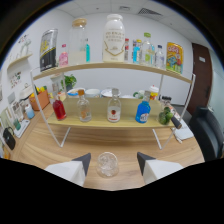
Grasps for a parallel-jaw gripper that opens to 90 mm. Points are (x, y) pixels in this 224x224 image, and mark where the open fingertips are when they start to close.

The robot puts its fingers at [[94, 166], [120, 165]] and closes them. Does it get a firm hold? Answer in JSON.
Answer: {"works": true}

